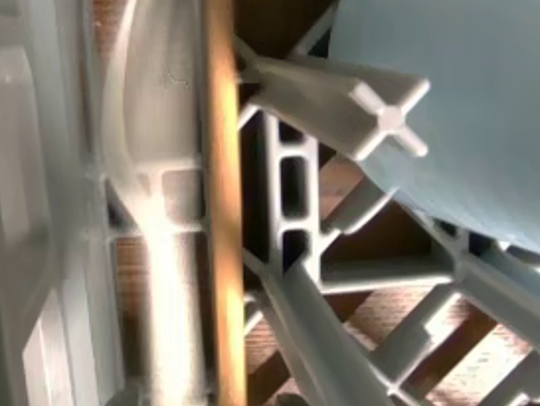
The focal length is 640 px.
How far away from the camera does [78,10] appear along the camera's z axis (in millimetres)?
136

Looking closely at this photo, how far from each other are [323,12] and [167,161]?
0.180 feet

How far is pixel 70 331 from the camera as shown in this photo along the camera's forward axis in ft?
0.381

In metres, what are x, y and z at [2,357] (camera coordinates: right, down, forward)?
(-0.034, 0.019, 0.078)

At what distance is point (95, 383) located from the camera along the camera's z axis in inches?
5.26

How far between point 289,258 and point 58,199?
0.234ft

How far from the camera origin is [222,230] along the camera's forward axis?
136mm

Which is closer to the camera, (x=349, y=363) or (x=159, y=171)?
(x=349, y=363)

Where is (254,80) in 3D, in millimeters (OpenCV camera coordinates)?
(-4, -29, 152)

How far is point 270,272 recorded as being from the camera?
0.538 ft

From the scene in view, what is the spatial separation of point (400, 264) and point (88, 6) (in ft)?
0.342

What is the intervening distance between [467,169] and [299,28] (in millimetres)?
78

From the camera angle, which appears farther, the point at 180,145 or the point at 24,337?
the point at 180,145

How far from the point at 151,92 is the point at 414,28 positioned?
67 millimetres

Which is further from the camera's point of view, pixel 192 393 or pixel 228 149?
pixel 192 393

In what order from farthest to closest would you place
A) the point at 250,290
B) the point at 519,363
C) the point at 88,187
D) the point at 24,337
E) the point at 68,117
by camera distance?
the point at 519,363
the point at 250,290
the point at 88,187
the point at 68,117
the point at 24,337

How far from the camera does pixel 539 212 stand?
0.299 ft

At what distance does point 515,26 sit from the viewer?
8.6cm

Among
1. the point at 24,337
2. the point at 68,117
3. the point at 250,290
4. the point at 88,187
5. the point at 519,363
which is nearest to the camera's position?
the point at 24,337

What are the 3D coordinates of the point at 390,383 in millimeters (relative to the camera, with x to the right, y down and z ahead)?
(31, 47, 171)

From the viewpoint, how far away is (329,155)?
0.170m

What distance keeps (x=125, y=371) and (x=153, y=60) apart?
0.084 m

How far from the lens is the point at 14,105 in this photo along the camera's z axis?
96mm
